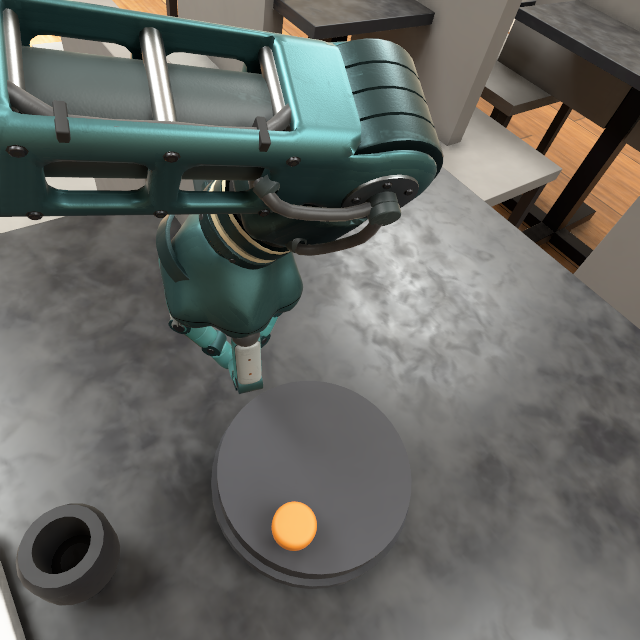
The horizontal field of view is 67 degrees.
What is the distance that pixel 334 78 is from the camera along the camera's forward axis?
0.197m

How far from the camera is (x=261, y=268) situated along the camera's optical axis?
0.965ft

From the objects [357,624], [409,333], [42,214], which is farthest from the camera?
[409,333]

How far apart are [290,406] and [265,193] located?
284 millimetres

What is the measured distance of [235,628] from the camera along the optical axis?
37.2 cm

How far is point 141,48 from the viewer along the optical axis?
0.177 meters

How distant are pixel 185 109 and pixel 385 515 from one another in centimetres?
34.6

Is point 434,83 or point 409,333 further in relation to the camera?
point 434,83

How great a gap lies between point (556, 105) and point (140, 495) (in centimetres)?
314.6

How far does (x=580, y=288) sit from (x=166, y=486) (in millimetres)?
602

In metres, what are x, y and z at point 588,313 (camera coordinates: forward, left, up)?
(0.657, -0.367, 0.009)

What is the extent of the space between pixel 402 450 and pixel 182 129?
35.4 centimetres

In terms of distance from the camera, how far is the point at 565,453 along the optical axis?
20.32 inches

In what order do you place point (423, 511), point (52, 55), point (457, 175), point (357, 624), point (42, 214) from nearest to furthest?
point (52, 55) < point (42, 214) < point (357, 624) < point (423, 511) < point (457, 175)

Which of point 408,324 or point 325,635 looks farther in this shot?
point 408,324

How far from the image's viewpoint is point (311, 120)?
0.610ft

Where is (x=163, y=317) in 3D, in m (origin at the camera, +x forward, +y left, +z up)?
(0.538, 0.175, 0.003)

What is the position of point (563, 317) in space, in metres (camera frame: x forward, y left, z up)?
(0.644, -0.326, 0.003)

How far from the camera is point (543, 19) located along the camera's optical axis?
1.387 metres

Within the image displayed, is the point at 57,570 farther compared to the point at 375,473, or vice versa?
the point at 375,473

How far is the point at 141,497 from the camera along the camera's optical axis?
41.9 cm

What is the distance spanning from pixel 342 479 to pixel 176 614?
164 mm

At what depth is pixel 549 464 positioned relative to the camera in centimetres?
50.5
